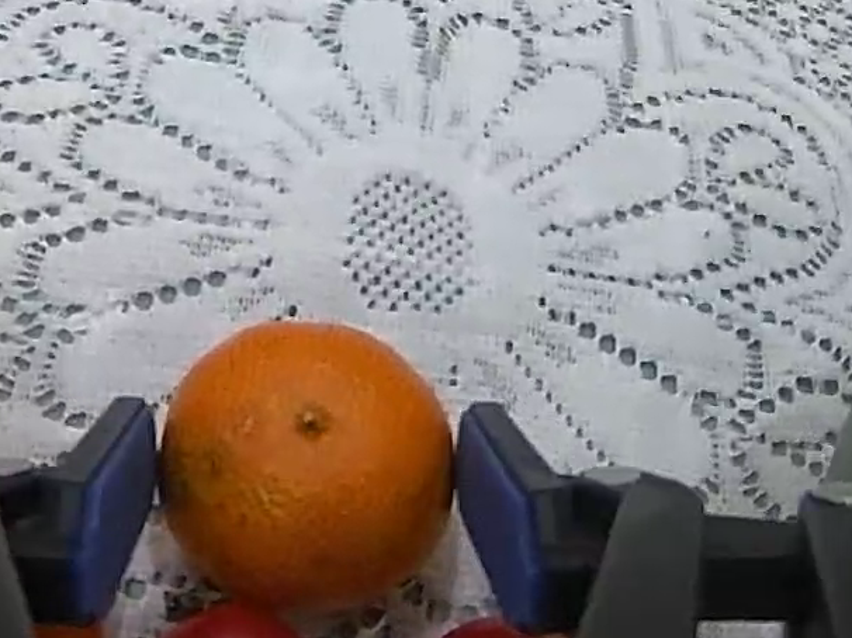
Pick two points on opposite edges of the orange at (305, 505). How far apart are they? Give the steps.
Real span ~ 4.5 cm
Edge pixels: (305, 321), (305, 609)
Span in the image = 609 - 321 = 288 px
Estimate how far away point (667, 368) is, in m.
0.207
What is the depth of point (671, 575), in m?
0.079
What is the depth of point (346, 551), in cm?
14.7
